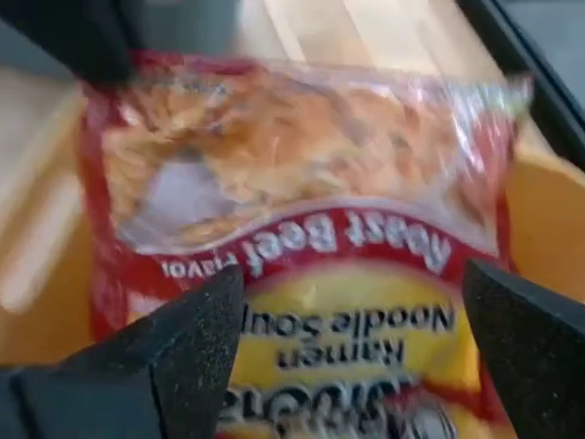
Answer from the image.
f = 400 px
Lining the jaws up with the packet requires a translation of 0.4 in to the left and 1.1 in up.
For the fingertips to be even with the packet, the arm must advance 0.5 in.
